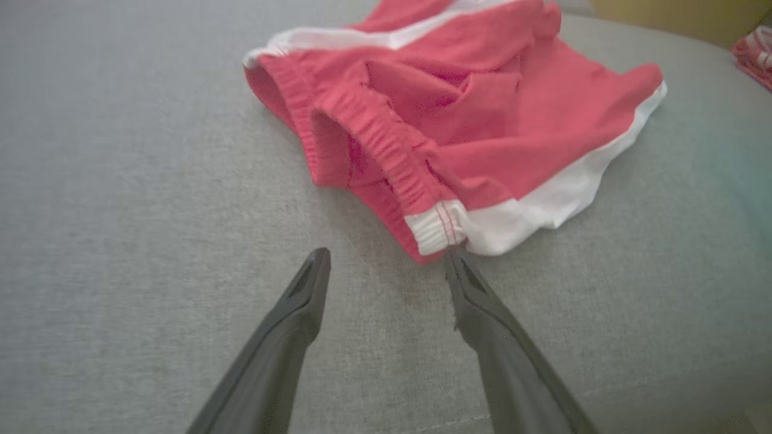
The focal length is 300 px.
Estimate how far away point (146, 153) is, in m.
0.163
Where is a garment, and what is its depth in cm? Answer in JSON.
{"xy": [456, 118], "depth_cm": 15.5}
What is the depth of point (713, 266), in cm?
17.4
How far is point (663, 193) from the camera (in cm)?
19.2
